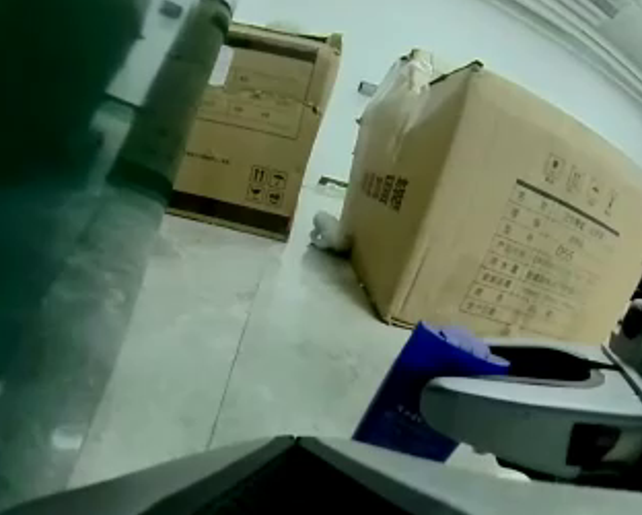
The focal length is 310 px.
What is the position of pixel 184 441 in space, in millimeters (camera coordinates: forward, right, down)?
(207, -107, 146)

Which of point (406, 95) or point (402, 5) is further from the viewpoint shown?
point (402, 5)

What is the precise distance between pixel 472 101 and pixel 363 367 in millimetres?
398

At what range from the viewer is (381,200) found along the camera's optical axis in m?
0.644

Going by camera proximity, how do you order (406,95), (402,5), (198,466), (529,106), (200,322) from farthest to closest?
1. (402,5)
2. (406,95)
3. (529,106)
4. (200,322)
5. (198,466)

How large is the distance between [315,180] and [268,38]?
1999 millimetres

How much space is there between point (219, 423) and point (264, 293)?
0.272m

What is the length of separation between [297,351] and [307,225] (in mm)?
740

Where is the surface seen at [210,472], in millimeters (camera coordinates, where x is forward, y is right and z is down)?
(72, -30, 60)

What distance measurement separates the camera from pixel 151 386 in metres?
0.248

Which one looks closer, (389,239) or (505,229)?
(505,229)

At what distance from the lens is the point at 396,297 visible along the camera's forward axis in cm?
50.1

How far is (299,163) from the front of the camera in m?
0.750

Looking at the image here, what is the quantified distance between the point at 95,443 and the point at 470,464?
0.349 metres

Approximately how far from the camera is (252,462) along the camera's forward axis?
3.17 inches

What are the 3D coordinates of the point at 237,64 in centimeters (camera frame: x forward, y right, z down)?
(65.3, -18.4, -45.3)

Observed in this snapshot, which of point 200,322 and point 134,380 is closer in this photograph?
point 134,380

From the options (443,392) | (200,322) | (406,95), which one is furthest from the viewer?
(406,95)

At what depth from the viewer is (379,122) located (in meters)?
0.797

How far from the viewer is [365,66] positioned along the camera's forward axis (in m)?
2.550

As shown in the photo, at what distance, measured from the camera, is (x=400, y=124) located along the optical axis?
633 mm

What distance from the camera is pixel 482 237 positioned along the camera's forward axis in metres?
0.468

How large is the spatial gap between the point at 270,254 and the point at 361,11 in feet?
9.190
